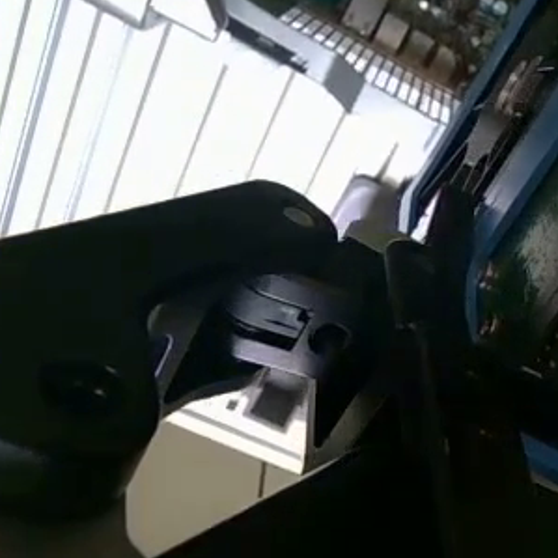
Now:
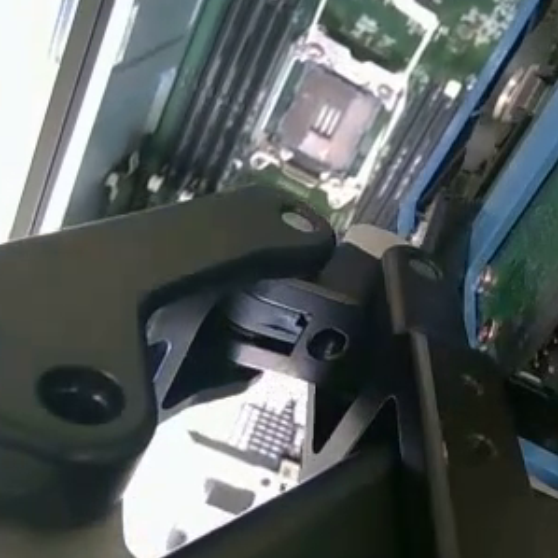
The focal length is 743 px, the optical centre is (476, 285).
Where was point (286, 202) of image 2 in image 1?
on the gripper
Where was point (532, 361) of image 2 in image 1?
moved
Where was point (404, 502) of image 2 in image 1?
on the gripper
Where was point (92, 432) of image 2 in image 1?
on the gripper
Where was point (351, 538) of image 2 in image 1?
on the gripper
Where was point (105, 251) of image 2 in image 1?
on the gripper
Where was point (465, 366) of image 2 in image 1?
on the gripper
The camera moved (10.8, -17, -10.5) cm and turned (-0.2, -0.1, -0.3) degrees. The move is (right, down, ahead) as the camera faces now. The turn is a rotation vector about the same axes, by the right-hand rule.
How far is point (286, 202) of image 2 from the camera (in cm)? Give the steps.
Match in image 1: it moves with the camera, so can't triangulate
Depth ≈ 11.5 cm
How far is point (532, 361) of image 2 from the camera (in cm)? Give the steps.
Match in image 1: it moved, so can't triangulate
Depth ≈ 11.1 cm
